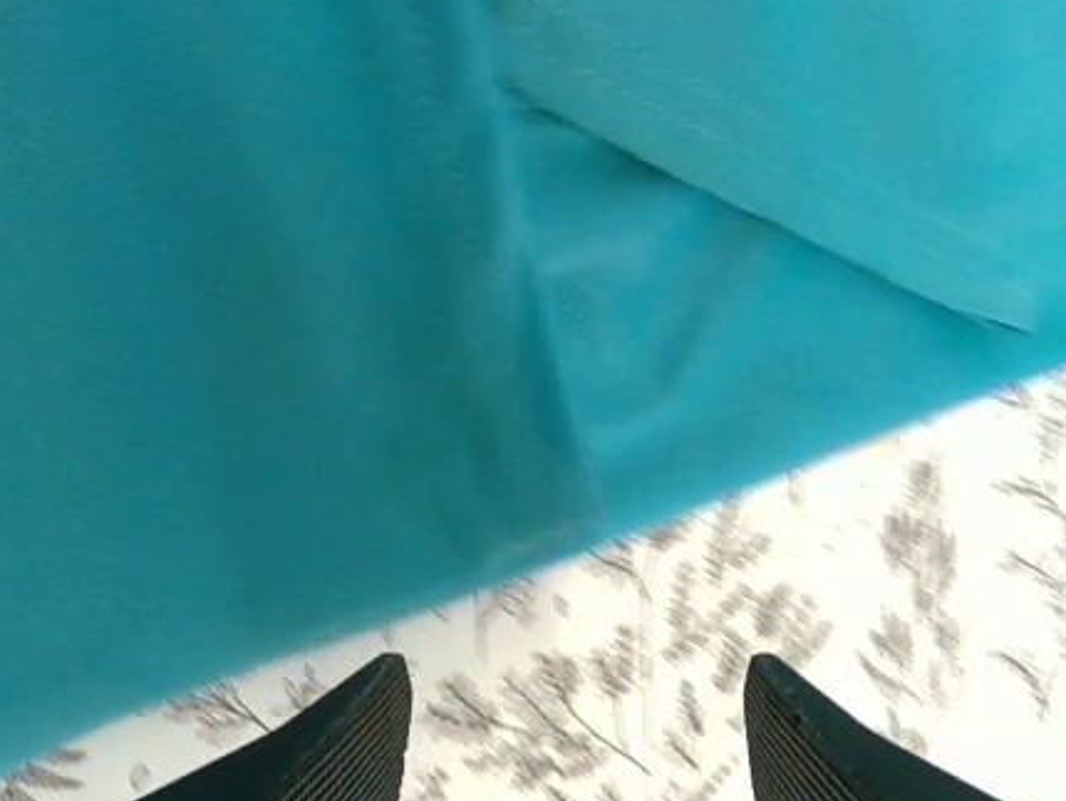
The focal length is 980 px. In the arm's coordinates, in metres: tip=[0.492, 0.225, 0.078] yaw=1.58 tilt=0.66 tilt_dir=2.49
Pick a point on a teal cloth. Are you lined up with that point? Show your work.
Teal cloth: at (261, 296)
Going straight down, the gripper lands at: (474, 569)
Error right in the image ~ -0.035 m
Error up in the image ~ 0.053 m
Image right, in the arm's axes = (cos(yaw), sin(yaw)) = (cos(1.58), sin(1.58)) = (-0.009, 1.000)
Image up, in the arm's axes = (-sin(yaw), cos(yaw)) = (-1.000, -0.009)
Move = error right * image right + error up * image up = -0.035 * (-0.009, 1.000) + 0.053 * (-1.000, -0.009) = (-0.053, -0.035) m
Goal = tip + move = (0.492, 0.225) + (-0.053, -0.035) = (0.439, 0.190) m
Length of the move = sqrt((-0.053)**2 + (-0.035)**2) = 0.064 m
Lined up (within 0.02 m)? 0.064 >= 0.02, so no
